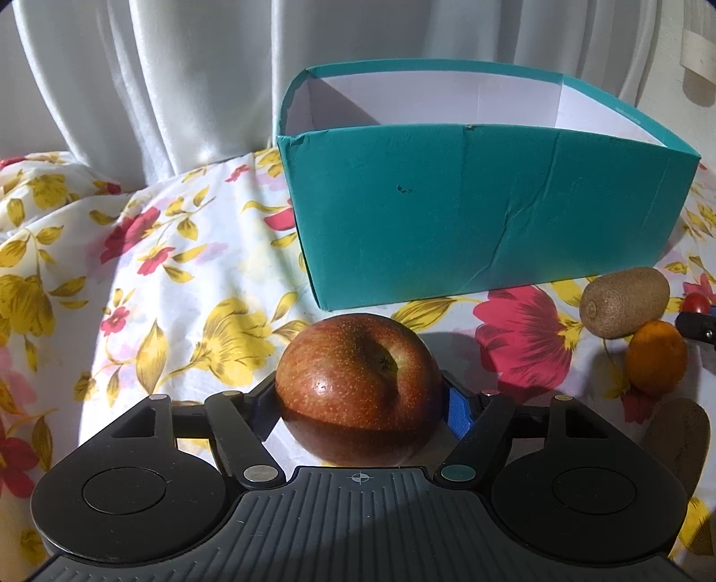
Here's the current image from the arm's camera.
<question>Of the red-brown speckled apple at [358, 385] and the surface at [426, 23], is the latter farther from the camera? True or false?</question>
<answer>true</answer>
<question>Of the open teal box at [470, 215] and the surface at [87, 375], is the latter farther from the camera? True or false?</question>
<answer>true</answer>
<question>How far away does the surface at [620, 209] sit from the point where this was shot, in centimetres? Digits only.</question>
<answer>15.3</answer>
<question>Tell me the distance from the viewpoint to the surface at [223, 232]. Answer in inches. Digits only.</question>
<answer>10.5</answer>
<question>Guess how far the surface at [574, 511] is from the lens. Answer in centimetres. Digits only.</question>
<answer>4.4</answer>
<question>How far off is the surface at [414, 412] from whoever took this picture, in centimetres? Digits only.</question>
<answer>10.6</answer>
